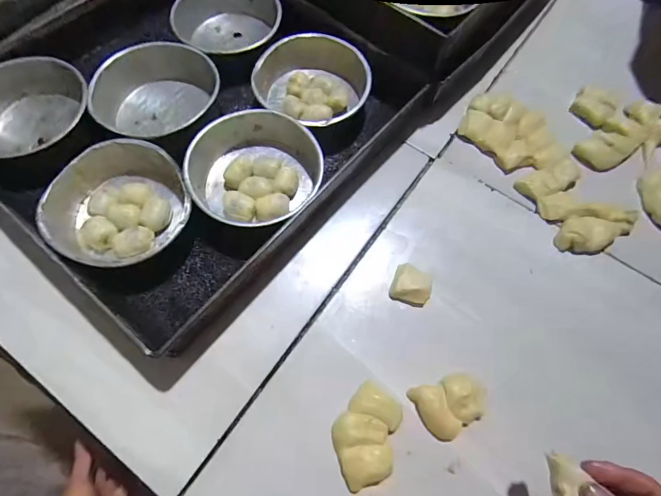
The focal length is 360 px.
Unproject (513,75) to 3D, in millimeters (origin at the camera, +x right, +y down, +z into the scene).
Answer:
(287, -271, 569)

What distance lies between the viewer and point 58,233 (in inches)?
16.49

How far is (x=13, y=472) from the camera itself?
0.73 metres

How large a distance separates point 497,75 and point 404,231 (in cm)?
32.1

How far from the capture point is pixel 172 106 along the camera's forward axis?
0.50 metres

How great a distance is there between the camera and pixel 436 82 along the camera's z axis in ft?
1.56

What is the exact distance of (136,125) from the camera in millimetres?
497

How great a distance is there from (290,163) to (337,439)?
32.8 cm

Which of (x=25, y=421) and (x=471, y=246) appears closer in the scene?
(x=471, y=246)

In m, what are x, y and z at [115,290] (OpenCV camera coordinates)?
(-0.242, 0.047, 0.409)

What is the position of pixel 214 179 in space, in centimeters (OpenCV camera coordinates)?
(-15.0, -8.9, 47.0)

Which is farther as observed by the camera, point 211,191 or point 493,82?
point 493,82

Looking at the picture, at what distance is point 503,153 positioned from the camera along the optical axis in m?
0.50

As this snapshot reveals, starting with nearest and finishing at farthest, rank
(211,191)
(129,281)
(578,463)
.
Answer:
(578,463) → (129,281) → (211,191)

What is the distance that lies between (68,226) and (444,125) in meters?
0.51

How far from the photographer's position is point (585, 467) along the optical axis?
0.28 meters

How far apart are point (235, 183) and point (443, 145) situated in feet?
0.96

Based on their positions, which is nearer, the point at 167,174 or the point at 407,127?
the point at 167,174

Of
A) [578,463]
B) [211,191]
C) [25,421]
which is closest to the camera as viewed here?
[578,463]

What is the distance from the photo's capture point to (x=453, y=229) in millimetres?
461

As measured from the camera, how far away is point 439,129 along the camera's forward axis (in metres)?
0.52

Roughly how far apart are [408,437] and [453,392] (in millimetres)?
65

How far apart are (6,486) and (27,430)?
0.19 metres
